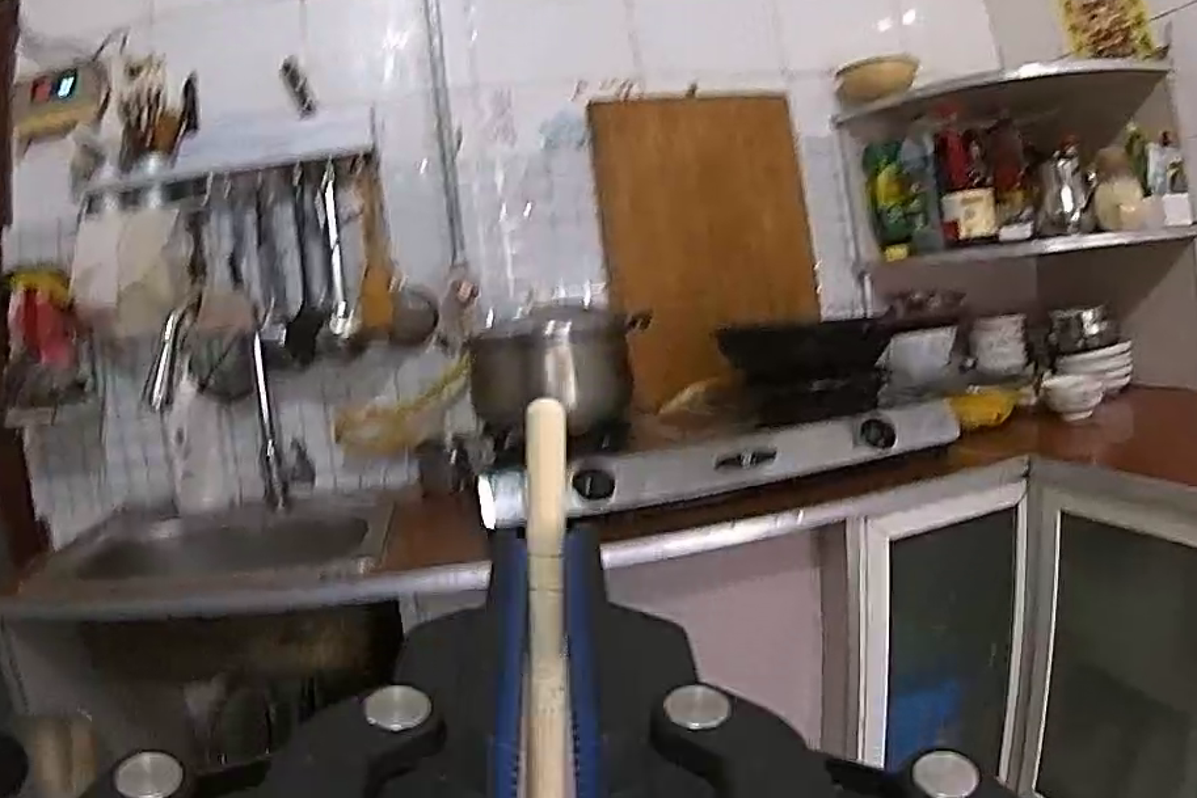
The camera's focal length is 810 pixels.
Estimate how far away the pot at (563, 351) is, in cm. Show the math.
Physical span ≈ 22.7 cm
Edges: (472, 363), (631, 372)
Span in the image = √((631 - 472)² + (372 - 363)²) = 159 px
Depth = focal length × physical span / span in the image = 810 × 22.7 / 159 = 115.6 cm
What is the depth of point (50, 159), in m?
1.391
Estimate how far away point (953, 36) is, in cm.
165.4
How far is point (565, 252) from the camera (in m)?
1.526
